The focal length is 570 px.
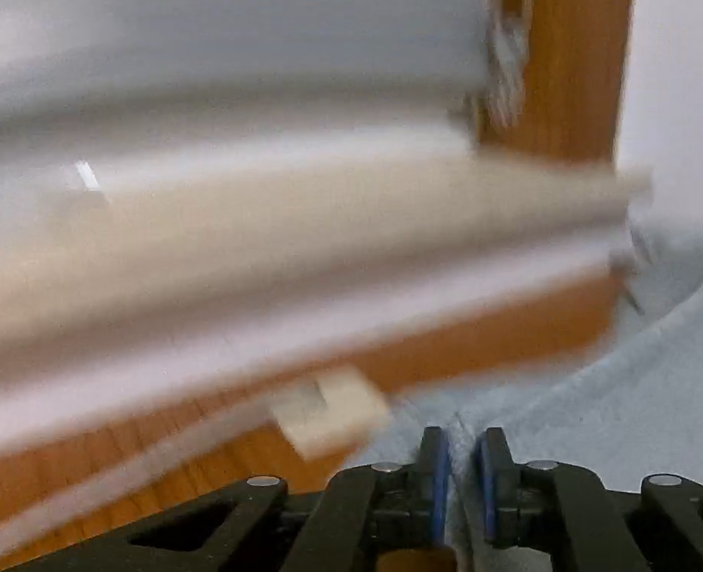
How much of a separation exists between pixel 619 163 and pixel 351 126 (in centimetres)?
29.2

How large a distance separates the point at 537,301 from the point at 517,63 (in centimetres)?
21.4

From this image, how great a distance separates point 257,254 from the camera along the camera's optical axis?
1.020 feet

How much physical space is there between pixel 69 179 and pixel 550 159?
0.39 m

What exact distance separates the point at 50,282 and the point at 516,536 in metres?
0.25

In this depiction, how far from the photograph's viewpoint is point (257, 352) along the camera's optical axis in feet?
1.24

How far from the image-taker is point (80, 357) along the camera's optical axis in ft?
1.03

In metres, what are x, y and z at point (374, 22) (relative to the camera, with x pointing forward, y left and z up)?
(0.407, -0.010, 0.206)

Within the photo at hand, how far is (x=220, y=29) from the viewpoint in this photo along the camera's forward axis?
1.140ft

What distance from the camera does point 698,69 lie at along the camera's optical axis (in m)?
0.56

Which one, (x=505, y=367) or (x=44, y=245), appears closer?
(x=44, y=245)

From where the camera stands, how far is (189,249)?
0.29 m

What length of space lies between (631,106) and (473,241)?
0.26 m

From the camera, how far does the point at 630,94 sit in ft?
1.69

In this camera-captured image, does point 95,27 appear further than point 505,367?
No

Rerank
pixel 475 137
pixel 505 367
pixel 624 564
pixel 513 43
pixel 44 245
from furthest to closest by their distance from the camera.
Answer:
pixel 475 137, pixel 513 43, pixel 505 367, pixel 44 245, pixel 624 564

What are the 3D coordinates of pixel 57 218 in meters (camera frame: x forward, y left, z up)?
(0.303, 0.179, 0.040)

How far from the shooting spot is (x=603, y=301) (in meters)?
0.47

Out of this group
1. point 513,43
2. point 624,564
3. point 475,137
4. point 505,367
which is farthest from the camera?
point 475,137

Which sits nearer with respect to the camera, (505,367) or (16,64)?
(16,64)

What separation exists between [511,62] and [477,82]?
3.8 centimetres

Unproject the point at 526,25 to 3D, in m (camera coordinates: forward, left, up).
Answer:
(0.446, -0.147, 0.236)

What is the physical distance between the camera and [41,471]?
272mm
